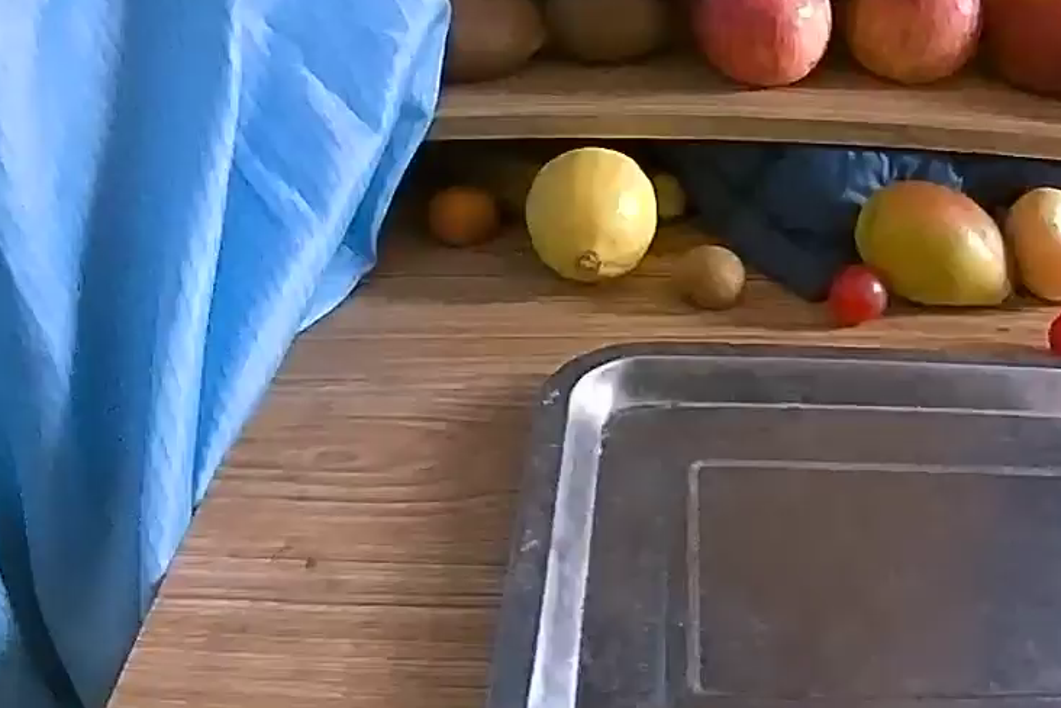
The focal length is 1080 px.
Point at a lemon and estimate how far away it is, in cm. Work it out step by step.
Position in the image: (589, 199)
Opposite edges: (525, 215), (657, 215)
Size in pixels = 657 − 525 = 132 px
Actual size ≈ 5.5 cm
Depth = focal length × actual size / size in pixels = 1080 × 5.5 / 132 = 45.0 cm
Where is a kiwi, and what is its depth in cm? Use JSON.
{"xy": [605, 9], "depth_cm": 46.1}
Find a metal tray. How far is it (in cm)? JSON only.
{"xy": [797, 585], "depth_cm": 32.4}
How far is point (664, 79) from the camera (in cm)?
46.7
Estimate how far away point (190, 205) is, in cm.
31.1
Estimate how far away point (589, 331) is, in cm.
42.9
